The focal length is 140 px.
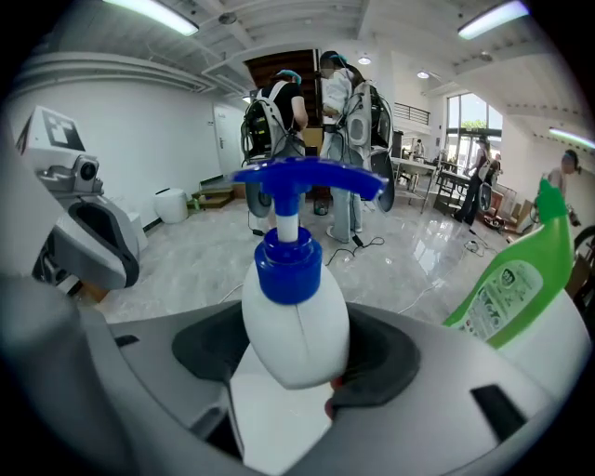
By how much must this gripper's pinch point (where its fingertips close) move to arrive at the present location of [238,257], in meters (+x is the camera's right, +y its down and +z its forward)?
(-0.503, 0.152, 1.097)

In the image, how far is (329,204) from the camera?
2166 millimetres

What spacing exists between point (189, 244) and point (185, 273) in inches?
19.60

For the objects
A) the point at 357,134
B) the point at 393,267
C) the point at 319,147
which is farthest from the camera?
the point at 319,147

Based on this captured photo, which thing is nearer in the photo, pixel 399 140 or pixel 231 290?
pixel 231 290

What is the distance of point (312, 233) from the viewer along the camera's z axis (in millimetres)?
1491

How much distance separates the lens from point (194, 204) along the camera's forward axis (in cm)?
225.1

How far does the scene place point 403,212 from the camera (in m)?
1.964

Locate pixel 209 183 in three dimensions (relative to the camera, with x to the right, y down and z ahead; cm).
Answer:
(-217.5, -128.9, 314.4)

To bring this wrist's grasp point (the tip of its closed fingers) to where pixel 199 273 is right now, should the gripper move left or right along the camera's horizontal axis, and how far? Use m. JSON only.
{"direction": "left", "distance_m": 0.794}

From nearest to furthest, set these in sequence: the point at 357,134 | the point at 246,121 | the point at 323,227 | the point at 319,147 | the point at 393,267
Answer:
the point at 357,134, the point at 246,121, the point at 393,267, the point at 323,227, the point at 319,147

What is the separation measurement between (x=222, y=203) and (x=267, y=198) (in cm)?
171.4

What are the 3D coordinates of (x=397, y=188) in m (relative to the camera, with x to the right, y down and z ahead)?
(1.959, -0.882, 2.278)

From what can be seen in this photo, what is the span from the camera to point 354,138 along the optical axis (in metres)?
0.722

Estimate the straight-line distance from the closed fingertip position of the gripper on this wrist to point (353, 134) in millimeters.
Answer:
963

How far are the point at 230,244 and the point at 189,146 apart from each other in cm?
278.2

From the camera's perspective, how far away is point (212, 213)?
212.4 cm

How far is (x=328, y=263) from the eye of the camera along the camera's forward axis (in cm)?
111.0

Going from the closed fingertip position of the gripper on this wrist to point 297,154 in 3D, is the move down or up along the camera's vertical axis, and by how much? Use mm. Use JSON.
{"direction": "up", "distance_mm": 660}

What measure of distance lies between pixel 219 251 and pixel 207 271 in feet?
0.888

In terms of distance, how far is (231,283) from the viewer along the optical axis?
0.959 metres

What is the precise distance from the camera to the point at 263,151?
99.2cm

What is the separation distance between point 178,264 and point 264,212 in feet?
3.217

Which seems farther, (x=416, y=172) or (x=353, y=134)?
(x=416, y=172)

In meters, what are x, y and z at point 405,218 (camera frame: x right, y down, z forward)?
(1.676, -0.246, 1.804)

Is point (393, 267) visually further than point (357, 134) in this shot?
Yes

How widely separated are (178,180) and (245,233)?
7.287 feet
